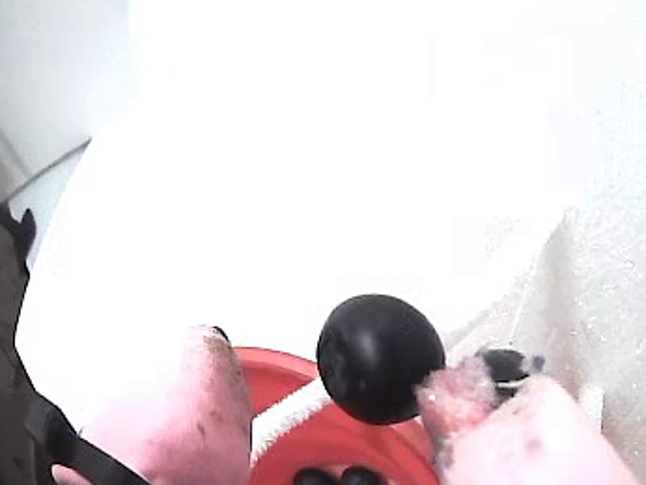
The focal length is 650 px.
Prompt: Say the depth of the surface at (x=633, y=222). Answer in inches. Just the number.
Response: 5.4

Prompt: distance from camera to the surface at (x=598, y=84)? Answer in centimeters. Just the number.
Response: 13.9

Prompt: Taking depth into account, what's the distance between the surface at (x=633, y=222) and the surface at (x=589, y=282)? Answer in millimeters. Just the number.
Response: 16

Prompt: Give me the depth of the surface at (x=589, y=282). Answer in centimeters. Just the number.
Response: 13.8

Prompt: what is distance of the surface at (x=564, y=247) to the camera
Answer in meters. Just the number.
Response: 0.138

